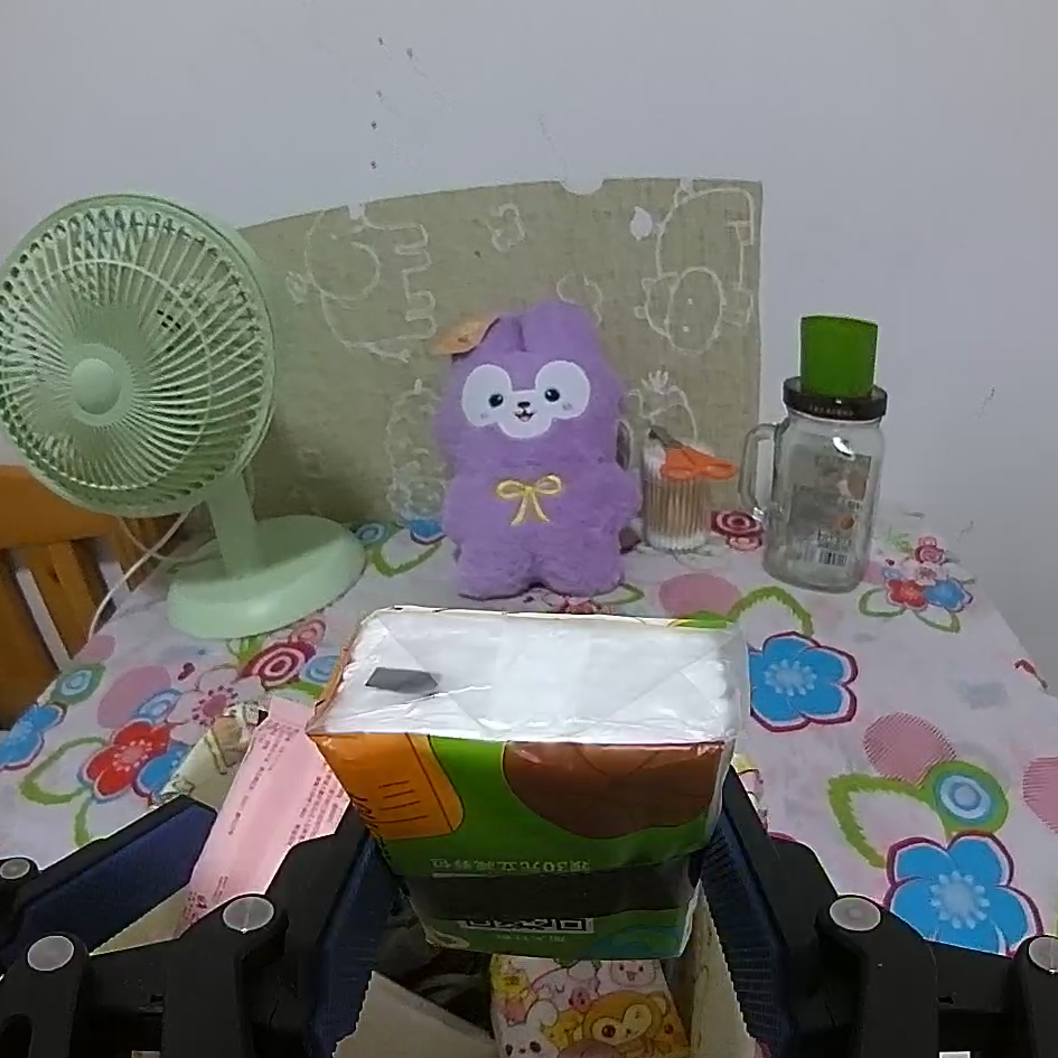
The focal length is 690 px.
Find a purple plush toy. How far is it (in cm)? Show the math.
Location: (534, 456)
Opposite edges: (448, 460), (620, 443)
Apparent size = sqrt((620 - 448)^2 + (460 - 443)^2) = 173 px
True size ≈ 12.3 cm
Distance from the camera = focal length * true size / apparent size = 690 * 12.3 / 173 = 49.1 cm
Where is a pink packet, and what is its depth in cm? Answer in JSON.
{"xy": [271, 825], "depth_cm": 13.1}
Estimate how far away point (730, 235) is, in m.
0.47
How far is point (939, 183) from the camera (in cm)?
41.7
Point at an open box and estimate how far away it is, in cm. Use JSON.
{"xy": [713, 1049], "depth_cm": 13.7}
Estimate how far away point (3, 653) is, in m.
0.71
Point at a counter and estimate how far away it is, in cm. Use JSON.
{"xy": [948, 736], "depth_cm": 32.9}
